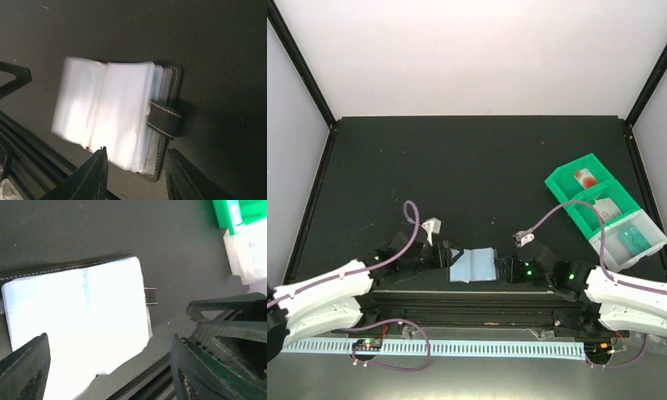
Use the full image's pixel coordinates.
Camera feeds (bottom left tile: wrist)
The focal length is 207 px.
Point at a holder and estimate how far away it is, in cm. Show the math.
Position in the image: (72, 305)
Opposite edges: (69, 270), (90, 381)
Apparent size = sqrt((90 - 69)**2 + (381 - 270)**2) = 113 px
Real size ~ 9.6 cm
Distance = focal length * real size / apparent size = 207 * 9.6 / 113 = 17.6 cm
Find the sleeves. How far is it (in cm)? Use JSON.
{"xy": [98, 285], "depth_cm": 18.1}
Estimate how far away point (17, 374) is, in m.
0.067
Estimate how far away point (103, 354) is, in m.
0.181
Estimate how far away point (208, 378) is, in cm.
6.3
